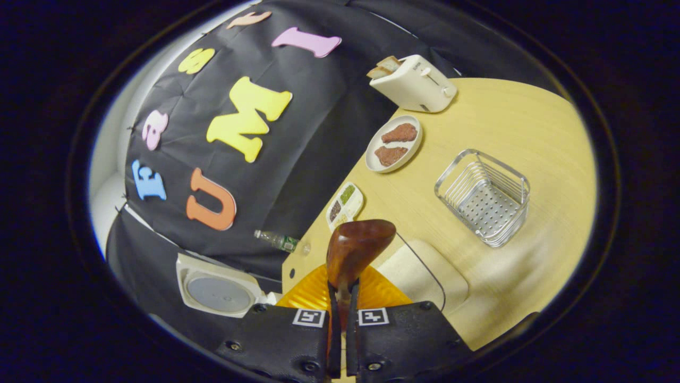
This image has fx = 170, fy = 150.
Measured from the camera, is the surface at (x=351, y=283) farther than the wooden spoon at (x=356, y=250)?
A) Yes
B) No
A
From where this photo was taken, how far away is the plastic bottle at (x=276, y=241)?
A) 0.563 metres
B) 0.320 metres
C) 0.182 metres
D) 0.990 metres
A
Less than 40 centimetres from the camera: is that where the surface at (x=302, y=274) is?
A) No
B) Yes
A
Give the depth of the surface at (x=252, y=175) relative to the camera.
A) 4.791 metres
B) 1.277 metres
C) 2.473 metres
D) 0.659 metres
D
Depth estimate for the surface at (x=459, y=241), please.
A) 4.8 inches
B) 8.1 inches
B
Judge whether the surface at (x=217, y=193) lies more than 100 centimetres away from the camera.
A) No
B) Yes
A
